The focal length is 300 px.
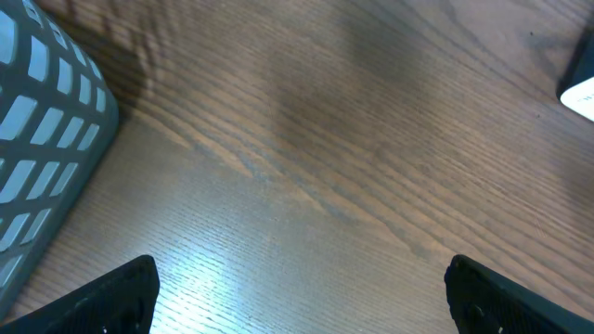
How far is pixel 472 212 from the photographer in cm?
29.0

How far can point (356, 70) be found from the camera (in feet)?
0.954

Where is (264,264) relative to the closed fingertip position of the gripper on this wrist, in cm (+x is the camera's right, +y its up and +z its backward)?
(-3.0, -5.3, -17.4)

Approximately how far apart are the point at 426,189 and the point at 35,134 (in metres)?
0.296

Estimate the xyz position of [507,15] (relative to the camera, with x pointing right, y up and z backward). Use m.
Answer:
(0.216, 0.158, -0.309)

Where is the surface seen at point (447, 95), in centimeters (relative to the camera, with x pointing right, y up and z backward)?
(14.7, 7.2, -29.7)

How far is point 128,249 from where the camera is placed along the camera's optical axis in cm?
26.1

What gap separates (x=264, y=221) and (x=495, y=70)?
27.5 centimetres

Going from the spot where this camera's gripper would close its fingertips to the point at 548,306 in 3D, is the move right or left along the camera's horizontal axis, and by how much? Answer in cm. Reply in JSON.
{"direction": "right", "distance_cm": 5.4}

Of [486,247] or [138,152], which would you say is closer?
[138,152]

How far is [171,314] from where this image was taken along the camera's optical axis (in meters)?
0.260

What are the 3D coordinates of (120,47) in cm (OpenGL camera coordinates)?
(-16.4, 11.0, -27.3)

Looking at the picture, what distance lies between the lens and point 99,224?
26.0cm

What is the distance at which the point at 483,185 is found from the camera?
0.293 metres

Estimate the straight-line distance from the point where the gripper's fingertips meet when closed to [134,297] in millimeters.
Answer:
46

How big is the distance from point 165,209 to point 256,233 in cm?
8.3

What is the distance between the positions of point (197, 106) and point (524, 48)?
0.335 metres

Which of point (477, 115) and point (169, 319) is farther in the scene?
point (477, 115)

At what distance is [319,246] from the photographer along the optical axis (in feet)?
0.902

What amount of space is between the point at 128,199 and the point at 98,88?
0.327ft

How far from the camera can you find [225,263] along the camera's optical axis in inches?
10.51

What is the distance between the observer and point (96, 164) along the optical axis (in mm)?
264

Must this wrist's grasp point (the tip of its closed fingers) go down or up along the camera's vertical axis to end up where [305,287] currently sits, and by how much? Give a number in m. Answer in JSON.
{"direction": "down", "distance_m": 0.074}

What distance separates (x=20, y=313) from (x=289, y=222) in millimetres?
236

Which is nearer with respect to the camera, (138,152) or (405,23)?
(138,152)
